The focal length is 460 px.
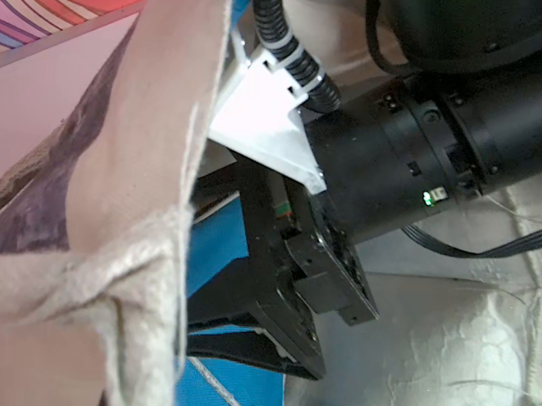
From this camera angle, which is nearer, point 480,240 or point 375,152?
point 375,152

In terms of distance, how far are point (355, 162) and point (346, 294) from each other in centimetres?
5.0

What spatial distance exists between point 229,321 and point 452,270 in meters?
0.15

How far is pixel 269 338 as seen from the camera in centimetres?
22.8

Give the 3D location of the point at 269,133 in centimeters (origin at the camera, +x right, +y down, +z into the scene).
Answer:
(-0.2, -2.6, 18.5)

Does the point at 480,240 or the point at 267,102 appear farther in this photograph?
the point at 480,240

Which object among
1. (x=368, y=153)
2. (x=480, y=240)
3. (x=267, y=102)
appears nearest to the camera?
(x=267, y=102)

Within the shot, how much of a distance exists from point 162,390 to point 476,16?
14.7 centimetres

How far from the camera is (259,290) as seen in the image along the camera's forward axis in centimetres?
18.7

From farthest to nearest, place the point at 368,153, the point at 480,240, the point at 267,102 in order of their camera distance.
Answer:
1. the point at 480,240
2. the point at 368,153
3. the point at 267,102

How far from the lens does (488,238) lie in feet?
0.91

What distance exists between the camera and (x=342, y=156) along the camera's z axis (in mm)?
201

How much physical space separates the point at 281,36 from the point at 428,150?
73mm

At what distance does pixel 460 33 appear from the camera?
17.2 cm

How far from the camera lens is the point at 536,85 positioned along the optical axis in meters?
0.19

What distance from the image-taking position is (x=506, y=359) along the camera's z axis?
29.8 centimetres

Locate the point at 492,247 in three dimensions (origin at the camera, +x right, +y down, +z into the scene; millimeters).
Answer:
(103, 18, 279)

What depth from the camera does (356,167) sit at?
0.20 m

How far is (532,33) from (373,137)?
0.06 m

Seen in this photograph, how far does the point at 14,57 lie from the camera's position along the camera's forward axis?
50.5 centimetres

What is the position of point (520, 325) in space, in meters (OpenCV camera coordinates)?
(0.121, 0.057, 0.299)

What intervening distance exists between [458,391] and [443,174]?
0.476 feet

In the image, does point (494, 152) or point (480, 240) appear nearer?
point (494, 152)
